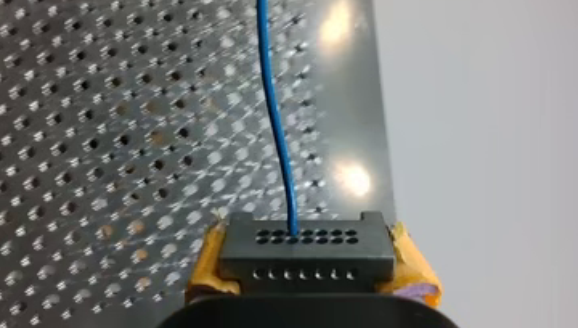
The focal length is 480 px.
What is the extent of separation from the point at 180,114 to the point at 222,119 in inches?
1.14

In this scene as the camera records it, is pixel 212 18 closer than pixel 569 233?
Yes

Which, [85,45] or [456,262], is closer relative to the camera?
[85,45]

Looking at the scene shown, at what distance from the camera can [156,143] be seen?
13.36 inches

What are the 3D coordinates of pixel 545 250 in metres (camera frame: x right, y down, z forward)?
(0.219, 0.074, 0.410)

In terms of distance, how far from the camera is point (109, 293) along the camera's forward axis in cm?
33.6

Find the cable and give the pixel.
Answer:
(273, 105)

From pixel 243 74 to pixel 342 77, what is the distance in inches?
2.93

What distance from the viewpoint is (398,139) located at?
0.379 m

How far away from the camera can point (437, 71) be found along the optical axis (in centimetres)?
38.0

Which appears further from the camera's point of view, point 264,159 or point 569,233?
point 569,233

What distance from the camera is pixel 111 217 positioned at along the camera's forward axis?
33.5 centimetres

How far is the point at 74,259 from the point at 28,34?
0.152m

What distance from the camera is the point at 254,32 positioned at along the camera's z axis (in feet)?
1.151

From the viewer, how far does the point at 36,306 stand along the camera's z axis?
1.069 ft

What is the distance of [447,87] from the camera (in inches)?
15.04

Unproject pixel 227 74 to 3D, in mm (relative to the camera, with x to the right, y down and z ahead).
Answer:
(-44, -64, 348)

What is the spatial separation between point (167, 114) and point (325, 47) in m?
0.125
